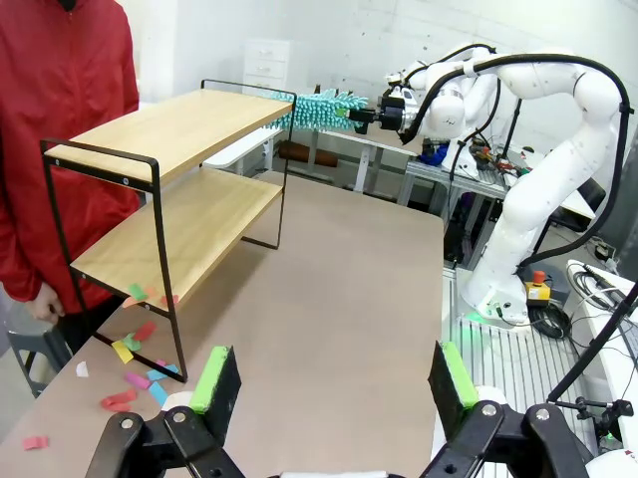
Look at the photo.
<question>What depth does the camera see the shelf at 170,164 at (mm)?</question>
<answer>It's about 352mm away.</answer>
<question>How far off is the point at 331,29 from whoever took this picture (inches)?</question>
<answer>Estimated at 121in.</answer>
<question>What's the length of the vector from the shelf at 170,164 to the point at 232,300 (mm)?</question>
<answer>About 382mm apart.</answer>
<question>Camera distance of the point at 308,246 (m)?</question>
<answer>Its depth is about 0.87m.</answer>
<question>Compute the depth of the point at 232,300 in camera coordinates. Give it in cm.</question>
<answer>It's about 68cm away.</answer>
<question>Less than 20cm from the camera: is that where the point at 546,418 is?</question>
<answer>yes</answer>
